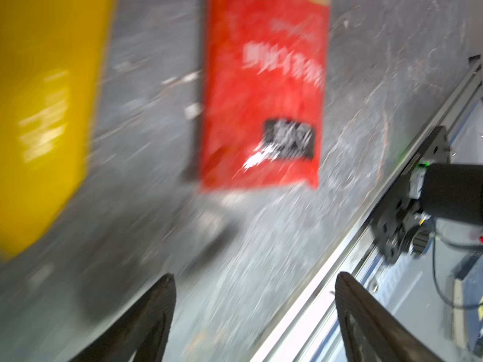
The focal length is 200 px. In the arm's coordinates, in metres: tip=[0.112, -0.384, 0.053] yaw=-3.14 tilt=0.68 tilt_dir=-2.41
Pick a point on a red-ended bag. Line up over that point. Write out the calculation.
Red-ended bag: pixel (267, 36)
Where the gripper would land: (220, 254)
Offset right in the picture ~ 0.013 m
Offset up in the picture ~ 0.115 m
Picture right, in the arm's axes = (cos(yaw), sin(yaw)) = (cos(-3.14), sin(-3.14)) = (-1.000, -0.002)
Picture up, in the arm's axes = (-sin(yaw), cos(yaw)) = (0.002, -1.000)
Move = offset right * picture right + offset up * picture up = 0.013 * (-1.000, -0.002) + 0.115 * (0.002, -1.000) = (-0.013, -0.115) m
Goal = tip + move = (0.112, -0.384) + (-0.013, -0.115) = (0.099, -0.499) m
Length of the move = sqrt((-0.013)**2 + (-0.115)**2) = 0.116 m
Lined up before the move (within 0.02 m)? 0.116 >= 0.02, so no
